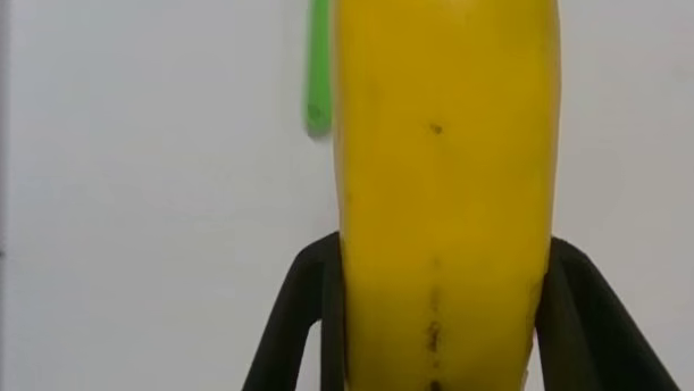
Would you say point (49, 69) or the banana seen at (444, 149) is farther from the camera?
point (49, 69)
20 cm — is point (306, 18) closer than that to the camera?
no
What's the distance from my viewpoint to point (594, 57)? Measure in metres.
roughly 0.271 m
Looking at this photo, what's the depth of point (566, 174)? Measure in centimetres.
roughly 27.5 cm
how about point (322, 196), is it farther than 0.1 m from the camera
yes
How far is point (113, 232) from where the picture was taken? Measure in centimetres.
roughly 36.8 cm
